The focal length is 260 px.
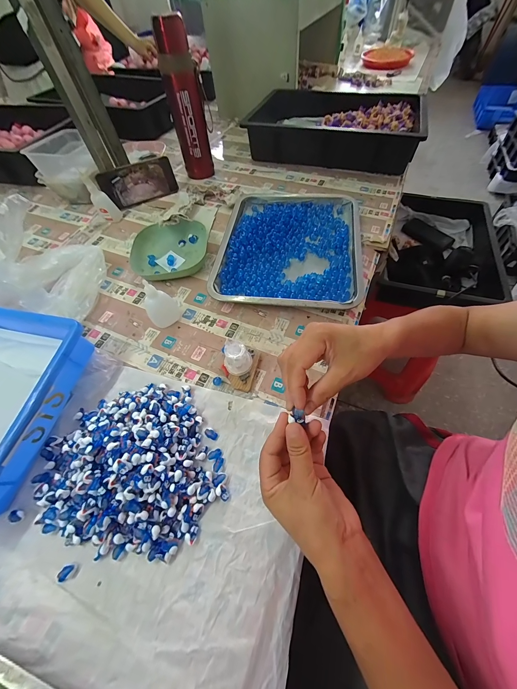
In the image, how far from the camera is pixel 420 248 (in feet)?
2.52

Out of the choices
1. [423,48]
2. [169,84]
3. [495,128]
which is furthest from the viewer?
[495,128]

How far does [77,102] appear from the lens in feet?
1.56

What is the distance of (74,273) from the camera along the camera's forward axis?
1.472ft

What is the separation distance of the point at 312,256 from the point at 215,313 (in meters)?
0.21

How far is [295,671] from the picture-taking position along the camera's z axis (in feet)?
1.11

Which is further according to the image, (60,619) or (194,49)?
(194,49)

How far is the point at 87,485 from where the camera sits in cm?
30.0

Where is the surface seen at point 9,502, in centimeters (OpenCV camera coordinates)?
(-28.8, 18.2, 32.3)

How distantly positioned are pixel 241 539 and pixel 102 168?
0.73m

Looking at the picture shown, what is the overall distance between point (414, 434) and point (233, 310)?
1.175 feet

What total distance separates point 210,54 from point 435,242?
100.0cm

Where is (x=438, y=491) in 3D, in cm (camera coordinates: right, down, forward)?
(23.2, 18.7, 33.6)

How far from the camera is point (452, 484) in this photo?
331mm

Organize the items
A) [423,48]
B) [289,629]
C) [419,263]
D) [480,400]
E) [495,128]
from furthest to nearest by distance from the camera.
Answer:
1. [495,128]
2. [423,48]
3. [480,400]
4. [419,263]
5. [289,629]

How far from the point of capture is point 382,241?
486 millimetres

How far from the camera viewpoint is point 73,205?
0.63m

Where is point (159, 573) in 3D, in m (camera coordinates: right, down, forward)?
(-0.100, 0.232, 0.282)

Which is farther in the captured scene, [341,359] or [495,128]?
[495,128]

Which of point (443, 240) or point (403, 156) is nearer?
point (403, 156)

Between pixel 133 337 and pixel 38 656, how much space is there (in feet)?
1.13

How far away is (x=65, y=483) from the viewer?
312 millimetres

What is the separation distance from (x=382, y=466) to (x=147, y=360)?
41.4cm
